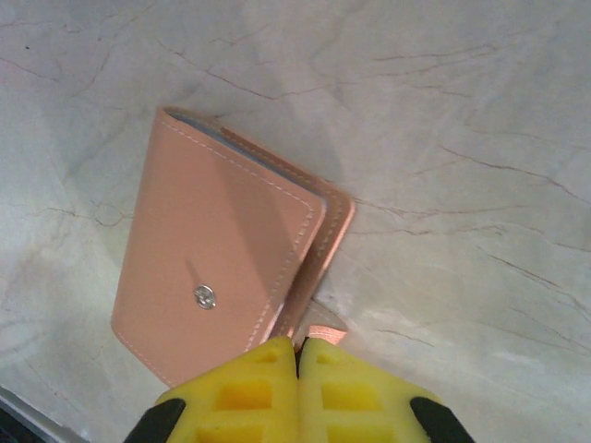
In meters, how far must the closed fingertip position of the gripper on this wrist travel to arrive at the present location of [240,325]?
0.036

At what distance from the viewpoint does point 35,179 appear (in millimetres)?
204

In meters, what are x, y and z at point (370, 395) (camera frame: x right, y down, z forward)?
(0.015, 0.033, 0.069)

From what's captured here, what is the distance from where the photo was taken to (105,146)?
17.0cm

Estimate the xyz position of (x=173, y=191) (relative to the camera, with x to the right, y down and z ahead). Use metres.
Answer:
(-0.041, -0.011, 0.125)

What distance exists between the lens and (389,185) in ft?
0.362

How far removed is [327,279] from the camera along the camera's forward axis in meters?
0.126

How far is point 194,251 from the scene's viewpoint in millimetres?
126

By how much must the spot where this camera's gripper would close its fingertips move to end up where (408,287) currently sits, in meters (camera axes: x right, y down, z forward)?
(0.035, -0.015, 0.021)

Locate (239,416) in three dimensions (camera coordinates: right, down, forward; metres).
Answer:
(-0.008, 0.032, 0.059)

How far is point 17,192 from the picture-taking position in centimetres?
21.6

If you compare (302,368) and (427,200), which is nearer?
(302,368)

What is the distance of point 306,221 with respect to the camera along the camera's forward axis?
106 millimetres

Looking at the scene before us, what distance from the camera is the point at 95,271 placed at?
19.2cm

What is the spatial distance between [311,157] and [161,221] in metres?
0.059

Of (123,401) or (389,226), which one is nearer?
(389,226)

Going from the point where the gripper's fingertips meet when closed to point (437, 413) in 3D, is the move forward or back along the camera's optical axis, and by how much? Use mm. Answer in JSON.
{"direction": "back", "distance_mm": 34}

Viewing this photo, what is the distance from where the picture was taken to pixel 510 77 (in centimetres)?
9.1

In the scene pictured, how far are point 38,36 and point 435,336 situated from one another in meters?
0.224

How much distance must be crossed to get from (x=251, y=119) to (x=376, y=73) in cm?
4.6

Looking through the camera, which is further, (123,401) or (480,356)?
(123,401)

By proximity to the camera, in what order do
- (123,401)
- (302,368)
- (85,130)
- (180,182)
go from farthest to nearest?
(123,401) > (85,130) > (180,182) > (302,368)

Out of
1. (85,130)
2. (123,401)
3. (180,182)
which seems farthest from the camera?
(123,401)

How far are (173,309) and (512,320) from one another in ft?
0.373

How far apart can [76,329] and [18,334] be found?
7.4 cm

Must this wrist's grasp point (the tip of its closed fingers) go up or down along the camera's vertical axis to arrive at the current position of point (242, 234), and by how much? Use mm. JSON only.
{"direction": "up", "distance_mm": 31}

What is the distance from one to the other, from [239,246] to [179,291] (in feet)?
0.114
